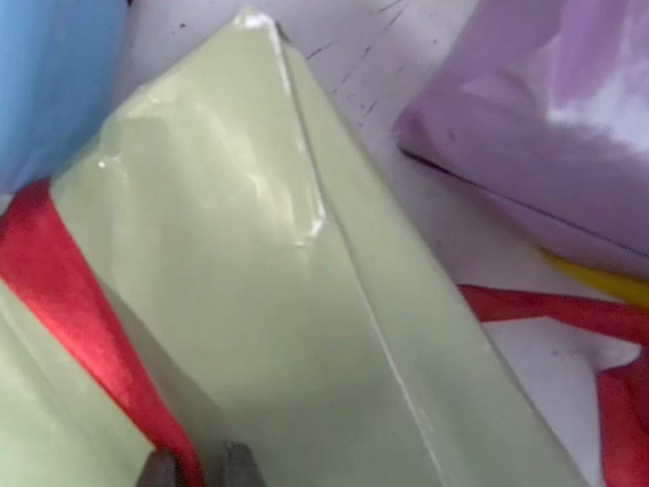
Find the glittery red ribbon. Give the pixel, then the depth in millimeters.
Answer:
(71, 295), 78 millimeters

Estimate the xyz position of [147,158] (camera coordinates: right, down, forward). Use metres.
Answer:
(-0.034, -0.015, 0.081)

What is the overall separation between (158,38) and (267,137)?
83 mm

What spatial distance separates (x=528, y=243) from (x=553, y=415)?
5.6cm

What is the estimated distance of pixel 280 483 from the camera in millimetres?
89

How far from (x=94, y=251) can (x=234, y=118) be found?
0.04 meters

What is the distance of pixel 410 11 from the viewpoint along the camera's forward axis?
157mm

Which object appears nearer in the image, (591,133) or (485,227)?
(591,133)

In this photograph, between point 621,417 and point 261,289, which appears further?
point 621,417

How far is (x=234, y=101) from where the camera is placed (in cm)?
8.3

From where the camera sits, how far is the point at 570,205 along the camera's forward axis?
11.5 cm

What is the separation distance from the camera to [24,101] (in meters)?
0.07

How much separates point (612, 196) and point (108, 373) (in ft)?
0.32

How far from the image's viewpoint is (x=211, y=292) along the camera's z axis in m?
0.08

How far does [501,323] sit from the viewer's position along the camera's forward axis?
0.18 metres

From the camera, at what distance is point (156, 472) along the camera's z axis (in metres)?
0.08

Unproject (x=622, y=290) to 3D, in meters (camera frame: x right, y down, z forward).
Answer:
(0.071, 0.010, 0.142)
